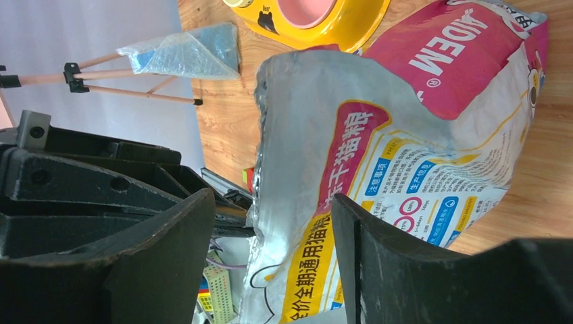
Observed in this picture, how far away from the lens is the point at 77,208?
0.479ft

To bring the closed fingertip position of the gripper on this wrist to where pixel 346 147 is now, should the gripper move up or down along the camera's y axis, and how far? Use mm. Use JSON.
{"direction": "up", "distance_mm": 25}

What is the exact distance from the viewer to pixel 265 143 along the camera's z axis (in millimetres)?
133

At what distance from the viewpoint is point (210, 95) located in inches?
32.02

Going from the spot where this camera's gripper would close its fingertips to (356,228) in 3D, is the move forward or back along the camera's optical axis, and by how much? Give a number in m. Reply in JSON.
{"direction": "back", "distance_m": 0.050}

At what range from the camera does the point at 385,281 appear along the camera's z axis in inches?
2.80

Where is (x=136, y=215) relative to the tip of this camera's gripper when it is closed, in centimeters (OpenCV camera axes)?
(-7.4, 1.2, 0.8)

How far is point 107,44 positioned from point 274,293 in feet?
2.739

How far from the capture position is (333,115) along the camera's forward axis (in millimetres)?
135

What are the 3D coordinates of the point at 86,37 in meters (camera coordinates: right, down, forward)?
(-0.515, -0.321, 0.749)

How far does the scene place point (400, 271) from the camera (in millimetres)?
62

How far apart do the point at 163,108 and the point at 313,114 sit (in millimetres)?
849

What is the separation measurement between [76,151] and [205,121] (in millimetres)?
733

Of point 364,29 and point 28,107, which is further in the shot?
point 28,107

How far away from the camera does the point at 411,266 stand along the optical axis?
0.057 m

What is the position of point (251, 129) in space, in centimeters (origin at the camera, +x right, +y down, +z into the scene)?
(-7.6, -7.3, 68.3)

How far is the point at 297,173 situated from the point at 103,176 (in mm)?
100

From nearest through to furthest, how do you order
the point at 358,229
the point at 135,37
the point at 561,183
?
the point at 358,229, the point at 561,183, the point at 135,37

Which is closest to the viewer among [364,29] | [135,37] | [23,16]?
[364,29]

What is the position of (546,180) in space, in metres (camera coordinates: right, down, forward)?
(0.247, 0.019, 0.270)

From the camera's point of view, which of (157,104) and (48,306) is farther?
(157,104)

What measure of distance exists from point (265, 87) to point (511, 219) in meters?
0.320

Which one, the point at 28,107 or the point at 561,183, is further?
the point at 28,107

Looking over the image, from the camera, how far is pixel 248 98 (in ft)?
2.147

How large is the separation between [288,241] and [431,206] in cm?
11.8

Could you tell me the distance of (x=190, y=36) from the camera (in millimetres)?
585

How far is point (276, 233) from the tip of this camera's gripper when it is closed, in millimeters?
34
